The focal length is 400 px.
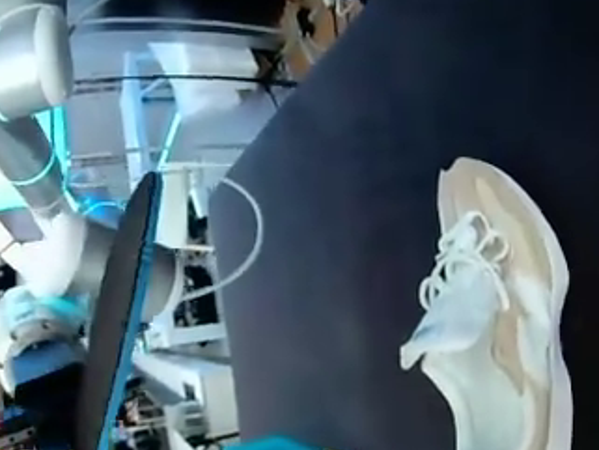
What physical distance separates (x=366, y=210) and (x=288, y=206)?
0.227m

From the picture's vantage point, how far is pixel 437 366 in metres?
0.305

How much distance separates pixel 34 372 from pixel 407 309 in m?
0.422

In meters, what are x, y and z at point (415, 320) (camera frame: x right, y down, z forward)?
(0.148, 0.109, 0.471)

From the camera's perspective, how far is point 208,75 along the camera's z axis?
6.430 ft

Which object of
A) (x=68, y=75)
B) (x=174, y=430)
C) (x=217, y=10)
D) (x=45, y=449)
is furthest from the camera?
(x=174, y=430)

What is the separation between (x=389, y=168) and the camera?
19.92 inches

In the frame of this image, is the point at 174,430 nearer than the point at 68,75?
No

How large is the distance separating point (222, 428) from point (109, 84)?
3254 mm

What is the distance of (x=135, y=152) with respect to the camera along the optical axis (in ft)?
7.507

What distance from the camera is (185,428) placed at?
7.464 feet

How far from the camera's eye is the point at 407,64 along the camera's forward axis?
0.451 metres

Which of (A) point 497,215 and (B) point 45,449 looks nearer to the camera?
(B) point 45,449

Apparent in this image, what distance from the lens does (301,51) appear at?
197.2 cm

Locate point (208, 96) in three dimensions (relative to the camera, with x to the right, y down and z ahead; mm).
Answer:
(-473, -747, 2141)

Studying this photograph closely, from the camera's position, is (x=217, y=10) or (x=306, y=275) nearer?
(x=306, y=275)

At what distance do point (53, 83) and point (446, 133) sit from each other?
1.458ft

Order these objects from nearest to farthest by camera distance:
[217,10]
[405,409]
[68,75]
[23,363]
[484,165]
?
[23,363]
[484,165]
[68,75]
[405,409]
[217,10]

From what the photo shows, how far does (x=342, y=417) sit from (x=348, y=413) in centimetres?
2.0

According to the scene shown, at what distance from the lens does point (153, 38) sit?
1.776 m

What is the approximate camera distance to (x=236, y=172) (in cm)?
96.0

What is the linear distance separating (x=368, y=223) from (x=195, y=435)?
7.703 feet

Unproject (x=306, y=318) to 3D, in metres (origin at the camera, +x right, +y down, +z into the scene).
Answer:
(0.016, 0.166, 0.702)
